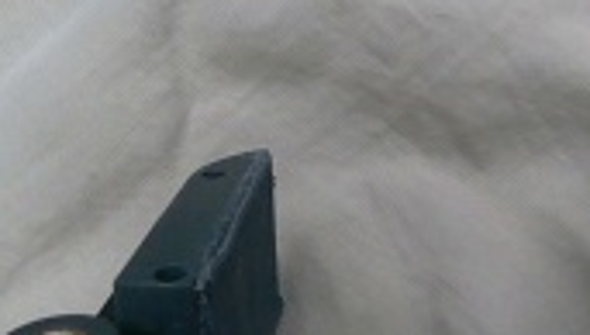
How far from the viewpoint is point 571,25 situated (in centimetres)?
14.2

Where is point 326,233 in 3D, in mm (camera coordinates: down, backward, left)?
(13, -147, -7)

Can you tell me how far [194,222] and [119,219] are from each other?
0.070 m

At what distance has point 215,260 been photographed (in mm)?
80

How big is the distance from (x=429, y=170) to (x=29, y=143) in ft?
0.266

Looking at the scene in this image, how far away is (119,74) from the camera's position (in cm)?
16.4

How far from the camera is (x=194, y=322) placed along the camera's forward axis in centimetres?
7.5

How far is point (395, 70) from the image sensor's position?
15.2cm

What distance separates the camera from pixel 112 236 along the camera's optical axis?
6.03 inches

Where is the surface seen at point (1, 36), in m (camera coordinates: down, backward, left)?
(-0.030, -0.182, 0.066)

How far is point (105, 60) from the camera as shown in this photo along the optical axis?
166 mm

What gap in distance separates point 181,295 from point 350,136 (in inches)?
3.37

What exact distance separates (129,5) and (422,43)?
6.5cm

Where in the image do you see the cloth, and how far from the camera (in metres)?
(422, 1), 0.150 metres

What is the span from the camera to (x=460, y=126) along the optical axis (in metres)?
0.146
